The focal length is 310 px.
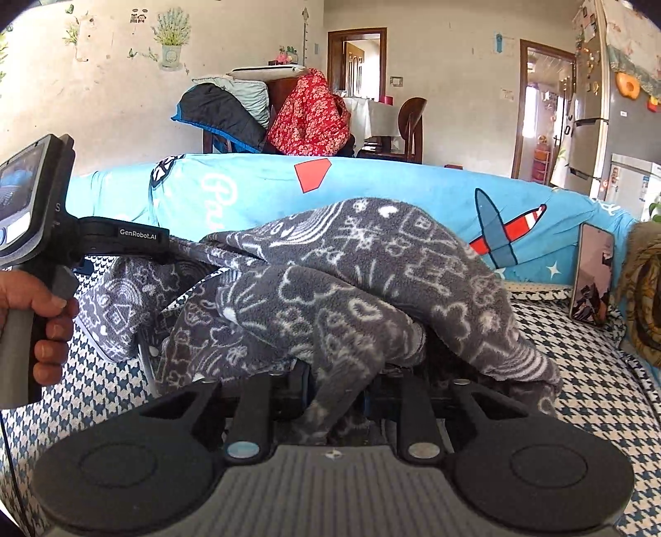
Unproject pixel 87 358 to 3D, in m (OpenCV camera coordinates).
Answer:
(-0.320, 0.093, 0.300)

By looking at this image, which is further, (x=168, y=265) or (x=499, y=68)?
(x=499, y=68)

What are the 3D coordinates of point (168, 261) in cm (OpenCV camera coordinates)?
(-14.1, -2.2, 23.9)

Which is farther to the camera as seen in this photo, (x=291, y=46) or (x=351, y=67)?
(x=351, y=67)

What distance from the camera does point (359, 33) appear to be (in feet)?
10.05

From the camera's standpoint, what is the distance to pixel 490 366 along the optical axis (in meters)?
0.10

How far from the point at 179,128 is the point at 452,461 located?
204.9cm

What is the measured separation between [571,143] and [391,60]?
8.550 feet

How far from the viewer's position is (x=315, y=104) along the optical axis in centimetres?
122.1

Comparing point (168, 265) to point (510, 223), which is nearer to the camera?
point (168, 265)

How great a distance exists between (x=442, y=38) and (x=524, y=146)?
5.659ft

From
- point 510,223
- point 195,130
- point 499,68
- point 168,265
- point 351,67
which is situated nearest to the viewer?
point 168,265

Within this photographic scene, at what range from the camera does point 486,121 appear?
2.98 m

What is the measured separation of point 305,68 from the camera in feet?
3.79

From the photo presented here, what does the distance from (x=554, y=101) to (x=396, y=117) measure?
308.8 centimetres

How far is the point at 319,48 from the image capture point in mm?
2496

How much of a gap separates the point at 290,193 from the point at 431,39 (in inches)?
152.51

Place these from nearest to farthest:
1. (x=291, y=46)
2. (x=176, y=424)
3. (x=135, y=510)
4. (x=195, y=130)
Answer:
(x=135, y=510) → (x=176, y=424) → (x=195, y=130) → (x=291, y=46)

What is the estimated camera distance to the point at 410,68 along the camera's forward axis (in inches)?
120.22

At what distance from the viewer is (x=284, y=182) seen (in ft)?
1.58

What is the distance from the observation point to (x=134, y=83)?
3.800 feet

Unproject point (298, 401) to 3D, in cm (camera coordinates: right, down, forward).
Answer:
(-1.0, 3.5, 8.8)

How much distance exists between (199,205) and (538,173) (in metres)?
4.89
